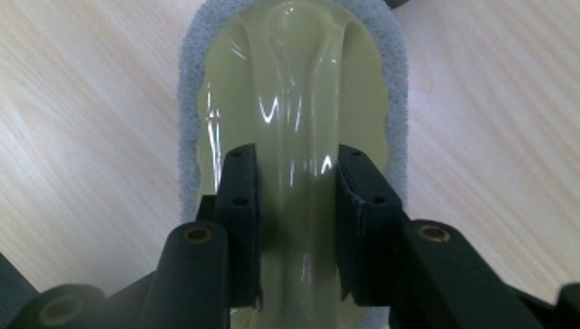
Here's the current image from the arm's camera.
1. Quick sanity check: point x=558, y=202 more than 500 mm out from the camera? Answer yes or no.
No.
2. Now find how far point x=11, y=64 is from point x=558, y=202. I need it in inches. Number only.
12.0
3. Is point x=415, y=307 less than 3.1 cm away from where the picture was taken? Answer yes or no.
No.
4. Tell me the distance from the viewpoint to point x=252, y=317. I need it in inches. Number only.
3.7
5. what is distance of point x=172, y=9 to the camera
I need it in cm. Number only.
19.0
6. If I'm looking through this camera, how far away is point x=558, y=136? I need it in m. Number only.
0.205
